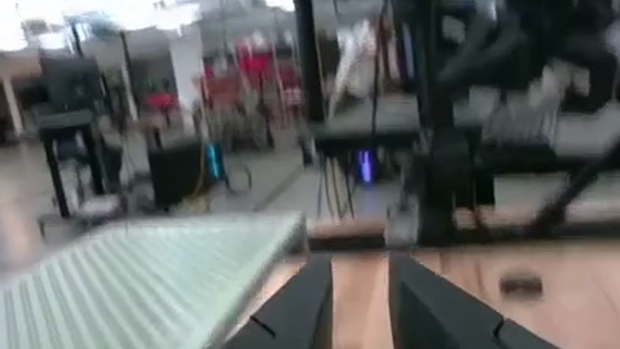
A string stretched from the spot at pixel column 554, row 312 to the spot at pixel column 212, row 195 would measure fourteen feet.
Between the spot at pixel column 492, row 84 and the spot at pixel column 227, row 130, the distance is sixteen feet.
The depth of the spot at pixel column 554, row 312 is two feet.
Along the camera's viewing axis, the spot at pixel column 97, row 201 is fifteen feet out.
The distance from the camera to the spot at pixel column 116, row 189 is sixteen feet.
